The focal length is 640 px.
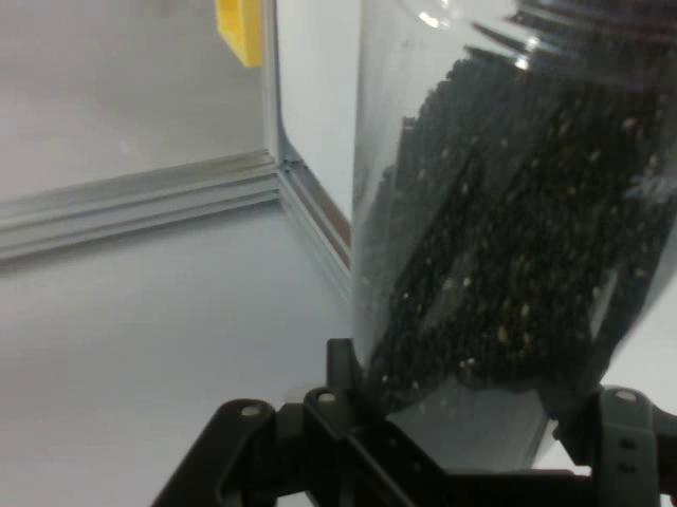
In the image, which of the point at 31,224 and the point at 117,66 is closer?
the point at 31,224

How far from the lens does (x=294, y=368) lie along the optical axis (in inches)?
28.14

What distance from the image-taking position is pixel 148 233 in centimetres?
87.9

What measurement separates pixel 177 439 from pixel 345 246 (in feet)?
1.02

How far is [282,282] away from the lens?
821mm

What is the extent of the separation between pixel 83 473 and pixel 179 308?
22.5 cm

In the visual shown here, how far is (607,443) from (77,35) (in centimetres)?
133.4

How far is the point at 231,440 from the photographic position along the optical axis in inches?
4.61

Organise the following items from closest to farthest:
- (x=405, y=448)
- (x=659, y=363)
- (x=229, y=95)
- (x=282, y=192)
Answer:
1. (x=405, y=448)
2. (x=659, y=363)
3. (x=282, y=192)
4. (x=229, y=95)

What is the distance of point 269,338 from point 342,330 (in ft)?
0.29

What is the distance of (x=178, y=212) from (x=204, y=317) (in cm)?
19.2

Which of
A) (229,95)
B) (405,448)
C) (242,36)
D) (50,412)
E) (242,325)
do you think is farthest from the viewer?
(229,95)

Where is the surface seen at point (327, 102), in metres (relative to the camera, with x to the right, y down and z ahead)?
(-0.011, -0.142, 0.604)

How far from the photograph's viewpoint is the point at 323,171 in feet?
2.19

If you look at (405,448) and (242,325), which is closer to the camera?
(405,448)

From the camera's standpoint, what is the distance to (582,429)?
0.14 m

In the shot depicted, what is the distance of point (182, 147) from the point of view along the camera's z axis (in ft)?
3.46

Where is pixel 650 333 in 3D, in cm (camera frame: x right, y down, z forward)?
(14.8, 3.8, 30.7)

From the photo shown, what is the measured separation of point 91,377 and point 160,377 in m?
0.07

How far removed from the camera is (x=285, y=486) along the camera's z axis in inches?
5.23

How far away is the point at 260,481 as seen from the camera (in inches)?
5.04

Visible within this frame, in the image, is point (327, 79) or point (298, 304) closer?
point (327, 79)

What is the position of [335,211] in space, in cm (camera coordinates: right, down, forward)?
(-0.4, -5.6, 86.6)
